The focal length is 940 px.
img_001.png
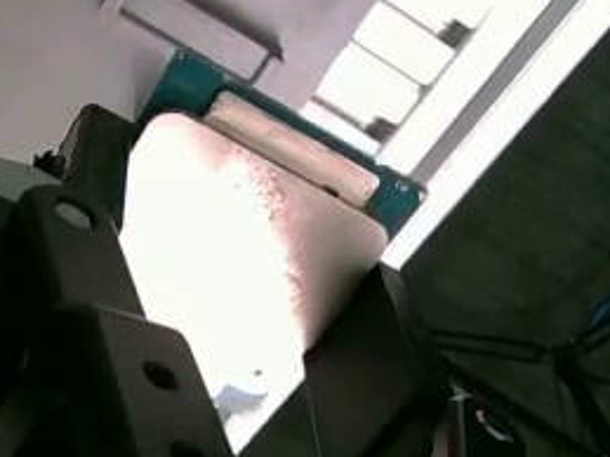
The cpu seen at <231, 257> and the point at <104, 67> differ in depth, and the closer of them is the cpu seen at <231, 257>.
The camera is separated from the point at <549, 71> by 328 millimetres.
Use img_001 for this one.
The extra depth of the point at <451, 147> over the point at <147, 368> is 251 millimetres.
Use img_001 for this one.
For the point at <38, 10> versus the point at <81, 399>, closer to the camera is the point at <81, 399>.
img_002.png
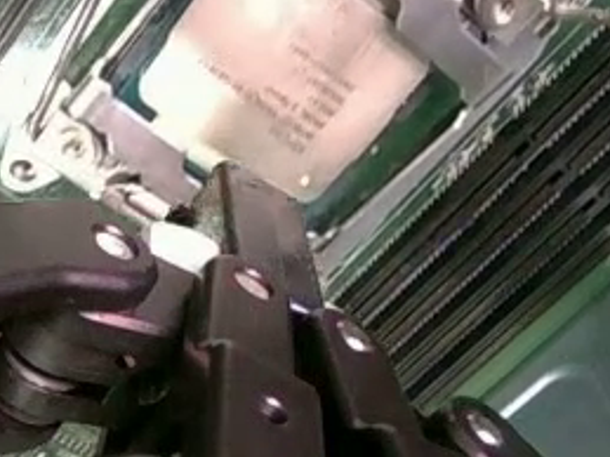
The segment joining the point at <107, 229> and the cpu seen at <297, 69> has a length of 68 millimetres.
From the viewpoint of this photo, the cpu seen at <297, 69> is 177 millimetres away.
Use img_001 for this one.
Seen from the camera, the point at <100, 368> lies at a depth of 84 millimetres.
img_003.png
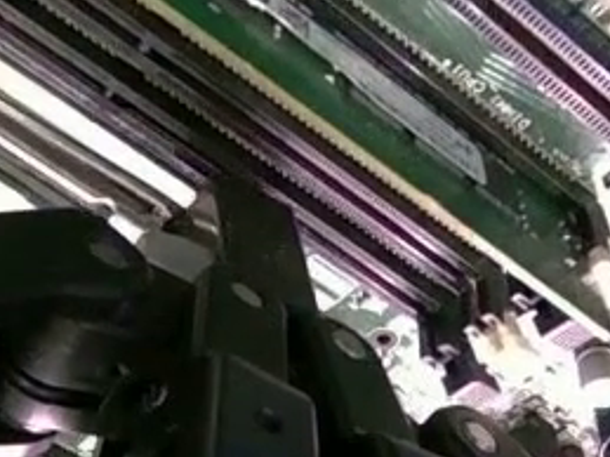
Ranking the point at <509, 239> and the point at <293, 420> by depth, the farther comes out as the point at <509, 239>.
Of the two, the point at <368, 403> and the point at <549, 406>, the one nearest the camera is the point at <368, 403>.
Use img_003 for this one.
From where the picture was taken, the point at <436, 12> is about 143 millimetres away.
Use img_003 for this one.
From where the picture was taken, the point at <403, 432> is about 114 millimetres away.
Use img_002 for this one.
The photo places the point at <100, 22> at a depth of 172 millimetres.
